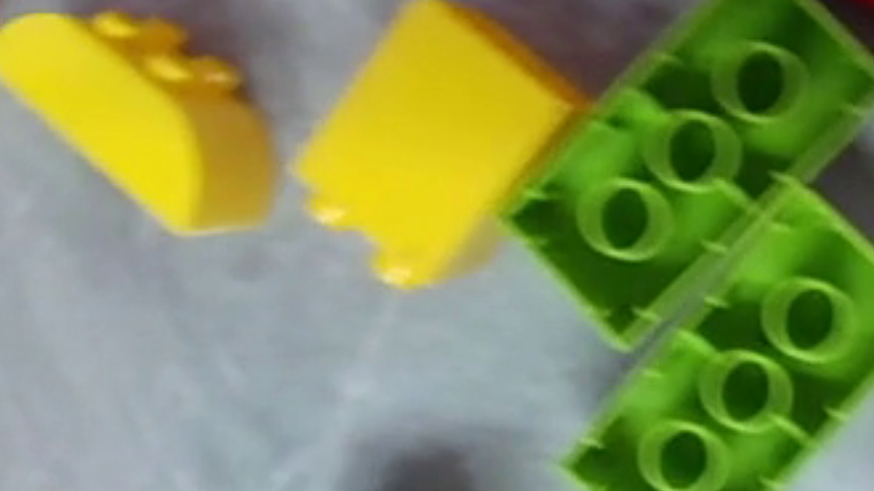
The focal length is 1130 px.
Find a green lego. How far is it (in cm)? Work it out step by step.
Position in the image: (755, 91)
Edges: (625, 79), (750, 206)
Apparent size = sqrt((750 - 625)^2 + (206 - 79)^2) = 178 px
True size: about 2.9 cm
Depth = focal length * true size / apparent size = 1130 * 2.9 / 178 = 18.4 cm
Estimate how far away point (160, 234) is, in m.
0.237
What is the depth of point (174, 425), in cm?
24.3
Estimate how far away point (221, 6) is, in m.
0.223
